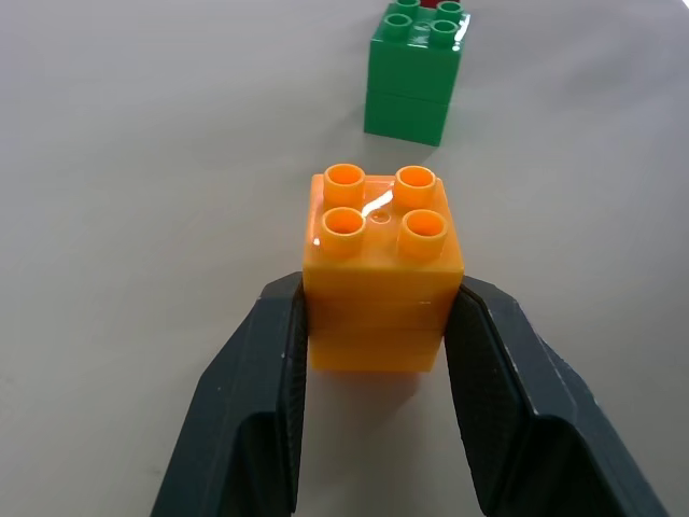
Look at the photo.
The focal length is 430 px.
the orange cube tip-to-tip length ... 47 millimetres
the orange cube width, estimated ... 31 millimetres
